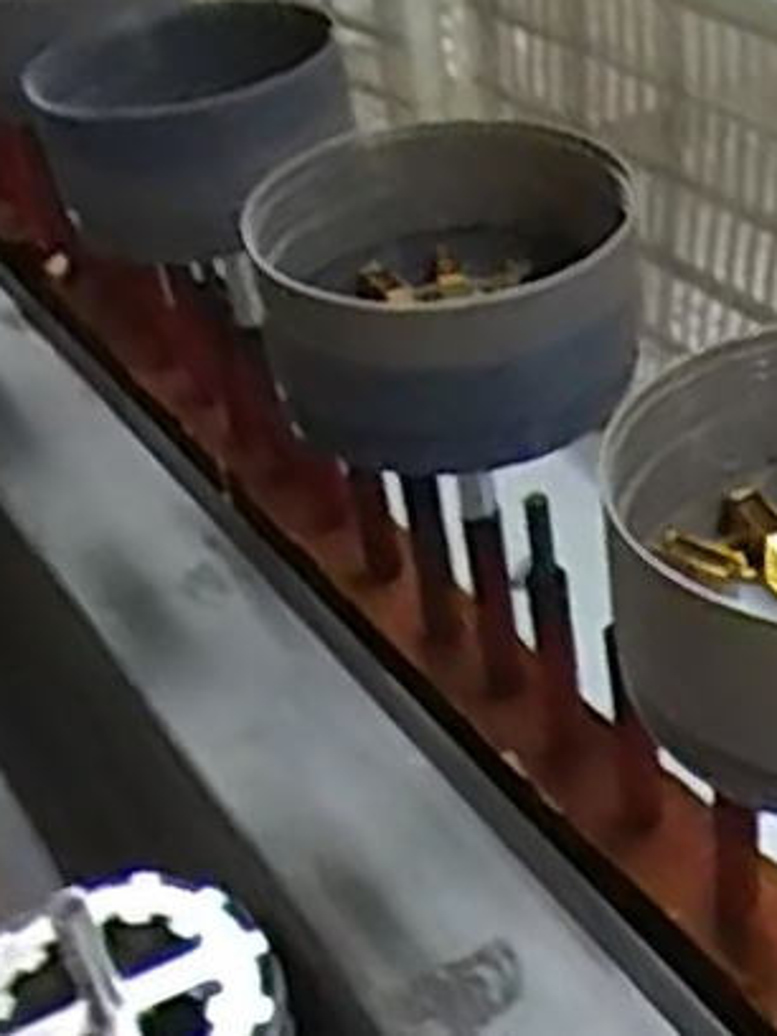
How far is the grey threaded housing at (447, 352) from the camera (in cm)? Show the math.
Opposite edges: (258, 298), (641, 298)
Physical size ~ 13.7 cm
Size in the image = 641 - 258 = 383 px
Focal length ~ 1610 px
Depth = focal length * physical size / size in the image = 1610 * 13.7 / 383 = 57.6 cm
